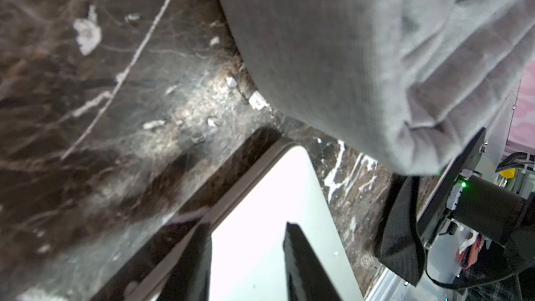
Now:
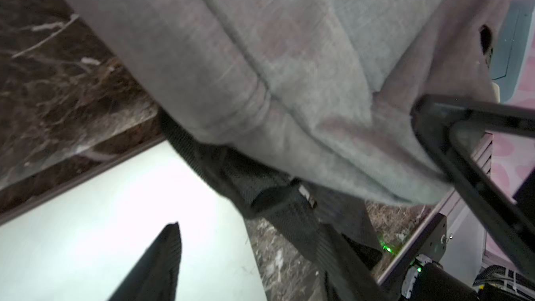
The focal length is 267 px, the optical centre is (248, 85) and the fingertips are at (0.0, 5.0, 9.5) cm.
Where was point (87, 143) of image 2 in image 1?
[172, 210]
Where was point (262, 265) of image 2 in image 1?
[339, 235]
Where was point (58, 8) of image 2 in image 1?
[98, 75]
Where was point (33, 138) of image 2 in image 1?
[114, 231]
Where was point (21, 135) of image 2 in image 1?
[100, 235]
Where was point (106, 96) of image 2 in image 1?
[180, 155]
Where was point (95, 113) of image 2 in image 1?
[172, 178]
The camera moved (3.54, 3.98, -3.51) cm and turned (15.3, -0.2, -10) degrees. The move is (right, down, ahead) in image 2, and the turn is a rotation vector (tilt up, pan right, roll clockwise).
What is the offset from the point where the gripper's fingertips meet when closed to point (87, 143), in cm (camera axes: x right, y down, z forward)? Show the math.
Match in image 1: (172, 210)
Lens distortion: small
Without the rotation = (172, 210) rotated by (-15.3, 0.2, 10) degrees = (128, 292)
Parallax in y = 292 − 143 = 149 px
Pixels from centre = 292 − 85 = 207 px
Depth = (focal length × move down − pixels from centre × move ahead) ÷ parallax = (267 × 3.98 − 207 × (-3.51)) ÷ 149 = (1062.66 − (-726.57)) ÷ 149 = 1789.23 ÷ 149 = 12.0 cm
Right of the camera ≈ -7.2 cm
Down from the camera ≈ 2.4 cm
From the fingertips = (right, down, depth) − fingertips = (-7.2, 2.4, 12.0) − (0.0, 5.0, 9.5) = (-7.2, -2.6, 2.5) cm
Is that point where the fingertips would close? no
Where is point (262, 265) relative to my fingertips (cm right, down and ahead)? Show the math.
Match in image 1: (339, 235)
Lens distortion: small
Without the rotation = (339, 235) rotated by (-15.3, 0.2, 10) degrees = (320, 367)
Parallax in y = 367 − 265 = 102 px
Pixels from centre = 367 − 85 = 282 px
Depth = (focal length × move down − pixels from centre × move ahead) ÷ parallax = (267 × 3.98 − 282 × (-3.51)) ÷ 102 = (1062.66 − (-989.82)) ÷ 102 = 2052.48 ÷ 102 = 20.1 cm
Right of the camera ≈ 1.1 cm
Down from the camera ≈ 12.7 cm
From the fingertips = (right, down, depth) − fingertips = (1.1, 12.7, 20.1) − (0.0, 5.0, 9.5) = (1.1, 7.7, 10.6) cm
Is that point where the fingertips would close? no
